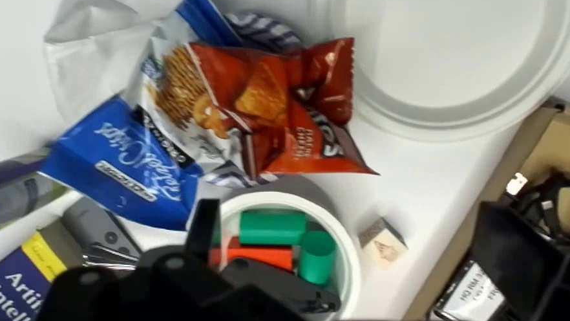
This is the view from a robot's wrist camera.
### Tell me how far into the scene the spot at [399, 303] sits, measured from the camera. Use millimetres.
About 471 millimetres.

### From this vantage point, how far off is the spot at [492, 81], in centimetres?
About 42.5 centimetres.

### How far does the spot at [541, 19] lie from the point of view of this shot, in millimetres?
About 413 millimetres.

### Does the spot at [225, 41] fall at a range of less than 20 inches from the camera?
Yes.

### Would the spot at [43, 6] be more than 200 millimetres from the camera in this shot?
Yes.

